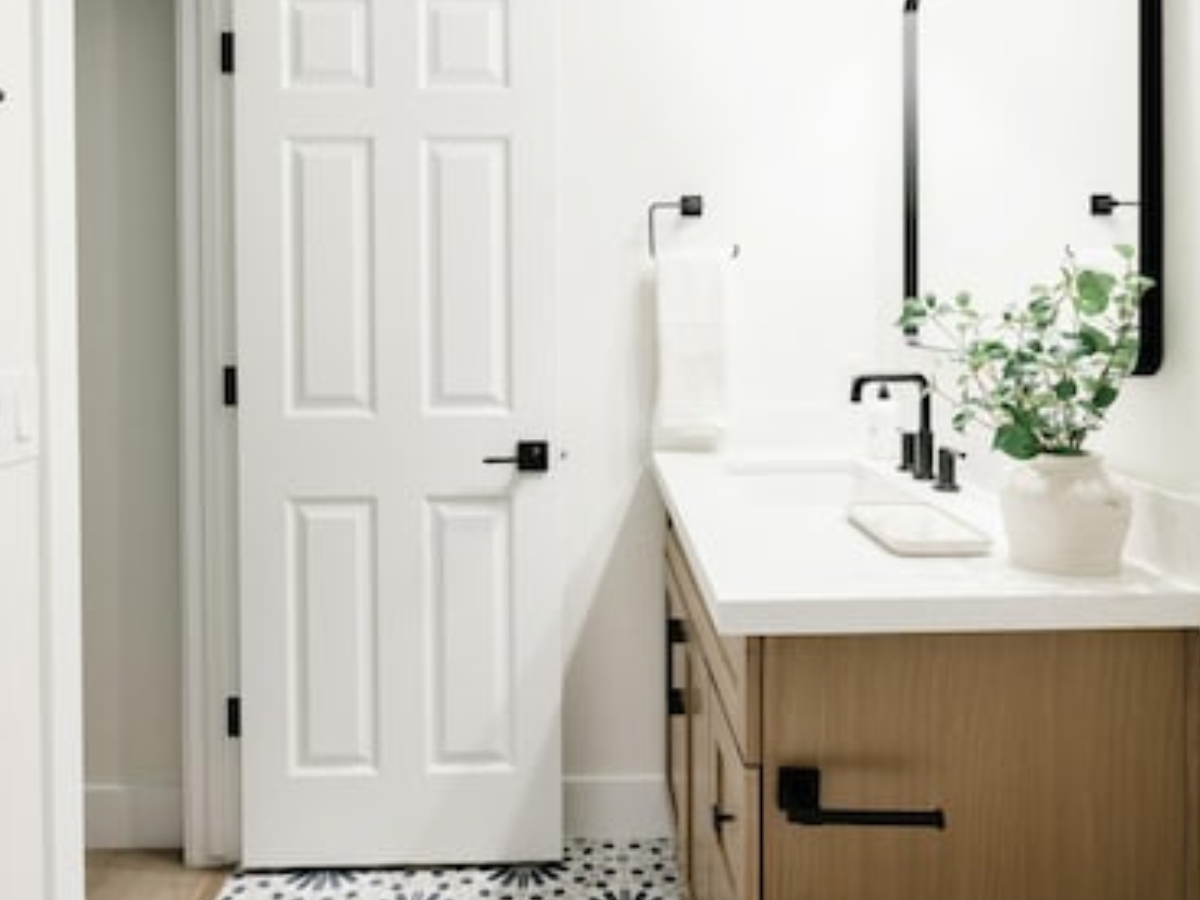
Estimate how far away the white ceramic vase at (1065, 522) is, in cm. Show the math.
Edges: (1001, 511), (1132, 511)
Actual span ≈ 16.7 cm
Span in pixels = 1132 - 1001 = 131 px
Focal length ≈ 1030 px
Distance = focal length · actual span / span in pixels = 1030 · 16.7 / 131 = 131.3 cm
